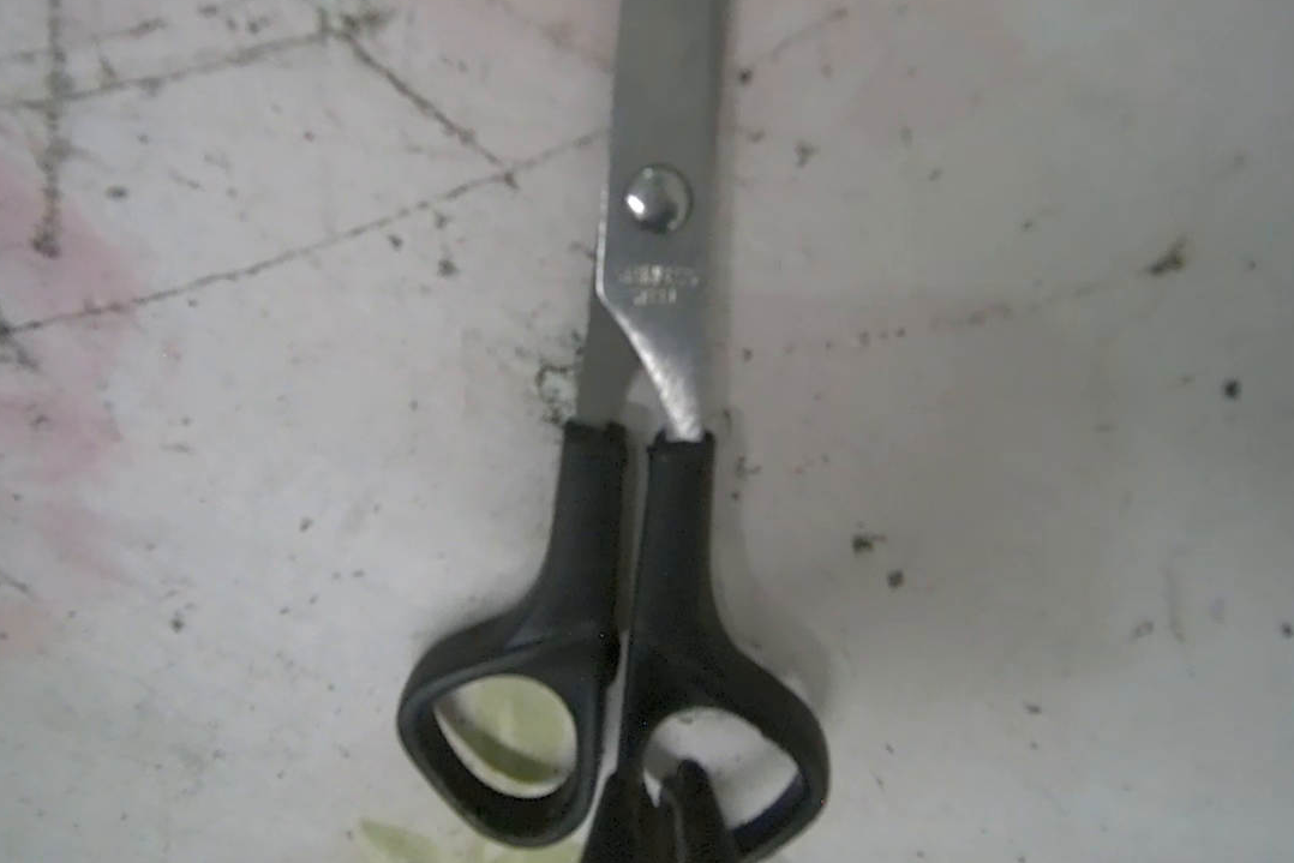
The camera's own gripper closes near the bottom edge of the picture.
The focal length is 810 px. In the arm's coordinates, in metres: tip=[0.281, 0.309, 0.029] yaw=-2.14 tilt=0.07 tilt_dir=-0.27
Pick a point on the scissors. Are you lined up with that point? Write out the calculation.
Scissors: at (565, 628)
Spot straight below the gripper: (653, 752)
Offset right in the image: about -0.011 m
Offset up in the image: about 0.017 m
Image right, in the arm's axes = (cos(yaw), sin(yaw)) = (cos(-2.14), sin(-2.14)) = (-0.539, -0.842)
Image up, in the arm's axes = (-sin(yaw), cos(yaw)) = (0.842, -0.539)
Move = offset right * image right + offset up * image up = -0.011 * (-0.539, -0.842) + 0.017 * (0.842, -0.539) = (0.020, 0.000) m
New position = tip + move = (0.281, 0.309) + (0.020, 0.000) = (0.301, 0.309) m
Length of the move = sqrt(0.020^2 + 0.000^2) = 0.02000 m
Lined up (within 0.02 m)? 0.02000 >= 0.02, so no
